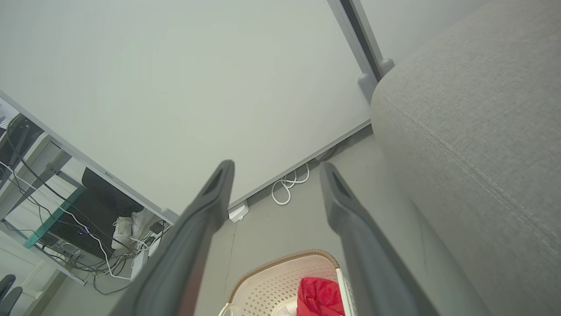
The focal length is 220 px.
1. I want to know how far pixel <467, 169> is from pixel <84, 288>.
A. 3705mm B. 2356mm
B.
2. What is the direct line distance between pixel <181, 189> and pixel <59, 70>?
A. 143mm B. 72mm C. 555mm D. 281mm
C.
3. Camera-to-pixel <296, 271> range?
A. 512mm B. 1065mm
A.
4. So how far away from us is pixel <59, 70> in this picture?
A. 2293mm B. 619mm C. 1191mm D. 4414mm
B.
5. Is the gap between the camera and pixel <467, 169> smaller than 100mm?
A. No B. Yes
A.
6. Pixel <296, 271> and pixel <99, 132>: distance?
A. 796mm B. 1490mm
A.
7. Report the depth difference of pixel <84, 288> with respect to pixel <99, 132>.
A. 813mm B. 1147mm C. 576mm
A.
